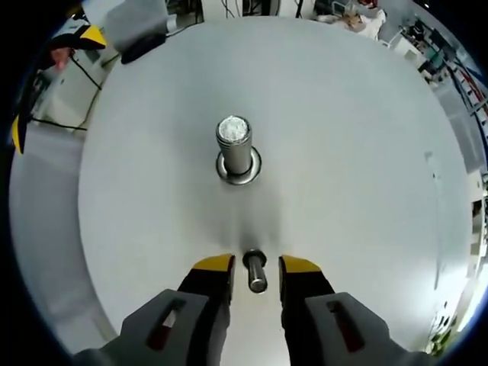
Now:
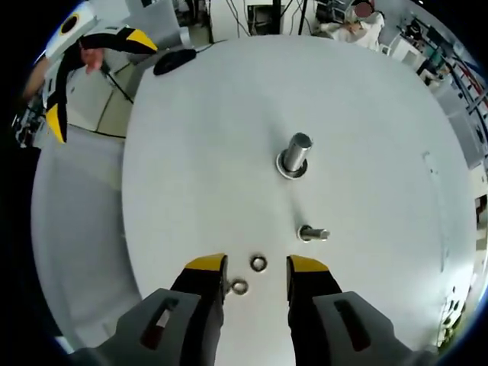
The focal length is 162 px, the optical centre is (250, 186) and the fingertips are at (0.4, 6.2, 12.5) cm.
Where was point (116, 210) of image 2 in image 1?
[75, 212]
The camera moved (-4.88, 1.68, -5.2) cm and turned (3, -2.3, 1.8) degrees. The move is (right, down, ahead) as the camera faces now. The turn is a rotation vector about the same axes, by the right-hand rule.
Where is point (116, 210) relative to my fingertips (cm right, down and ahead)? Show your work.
Match in image 1: (75, 212)
Lens distortion: too large to triangulate
Depth ≈ 19.3 cm
Right of the camera ≈ -21.8 cm
Down from the camera ≈ 3.9 cm
Offset = (right, down, depth) - fingertips = (-21.8, 3.9, 19.3) - (0.4, 6.2, 12.5) = (-22.2, -2.3, 6.8) cm
Would closing now pinch that exact spot? no
